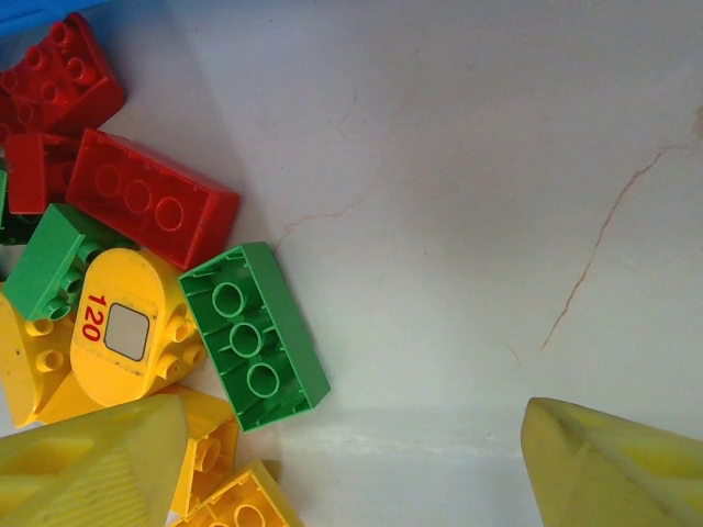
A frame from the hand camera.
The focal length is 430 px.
Using the green lego at x=255, y=334 as the anchor, which vertical direction in the image is the red lego at x=177, y=213? Answer up or down. up
In this photo, which way must the rounded yellow lego at x=135, y=345 travel vertically to reach the red lego at x=177, y=213: up or down? up
Consider the rounded yellow lego at x=135, y=345. Is the green lego at x=255, y=334 to its right or its left in the image? right
If we moved the red lego at x=177, y=213 instead of the camera, which way sideways would it need to go to be horizontally centred in the photo? right
